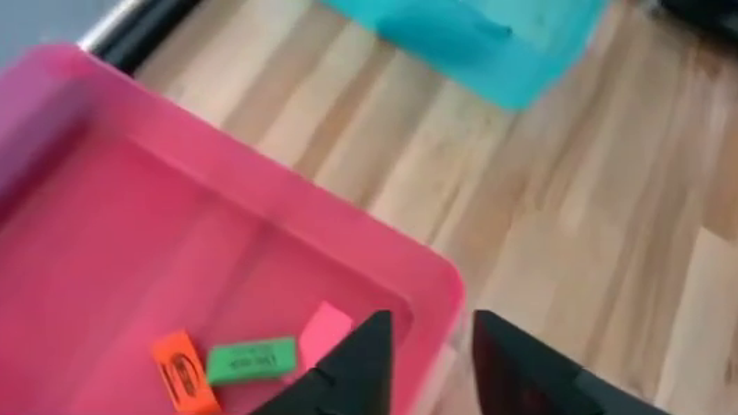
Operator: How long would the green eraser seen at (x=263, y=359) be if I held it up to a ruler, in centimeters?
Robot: approx. 4.8 centimeters
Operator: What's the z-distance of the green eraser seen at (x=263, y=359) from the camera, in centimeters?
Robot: approx. 25.0 centimeters
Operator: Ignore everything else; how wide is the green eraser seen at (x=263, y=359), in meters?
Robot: approx. 0.020 meters
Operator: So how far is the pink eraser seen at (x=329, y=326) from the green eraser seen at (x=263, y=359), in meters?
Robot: approx. 0.041 meters
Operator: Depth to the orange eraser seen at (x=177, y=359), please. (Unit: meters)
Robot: approx. 0.248 meters
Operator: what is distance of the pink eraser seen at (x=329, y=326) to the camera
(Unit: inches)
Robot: approx. 10.5 inches
